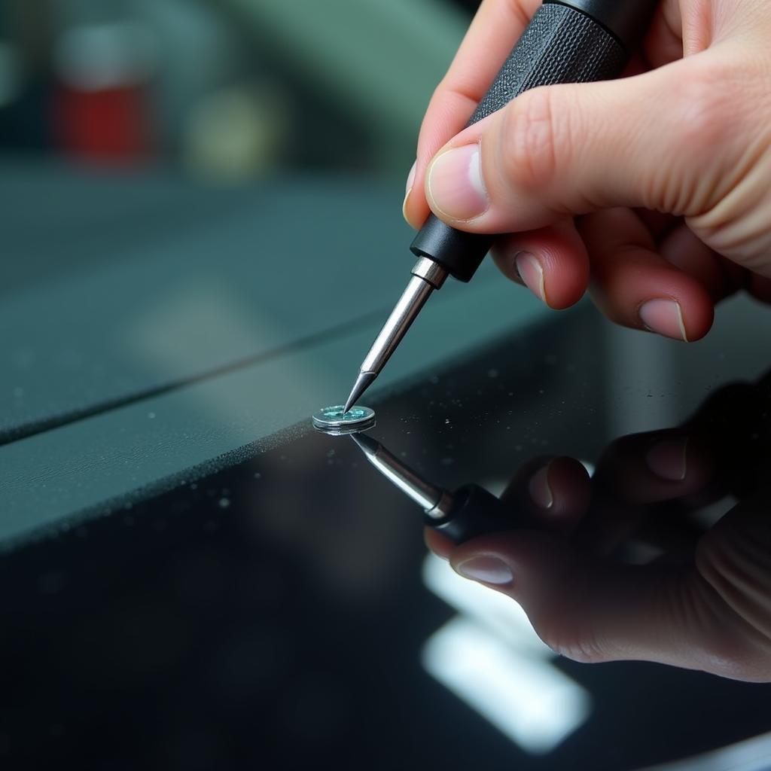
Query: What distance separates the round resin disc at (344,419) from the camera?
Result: 27 centimetres
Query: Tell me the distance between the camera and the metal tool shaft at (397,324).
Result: 27 centimetres
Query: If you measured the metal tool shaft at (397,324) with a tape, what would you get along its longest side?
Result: 3 centimetres
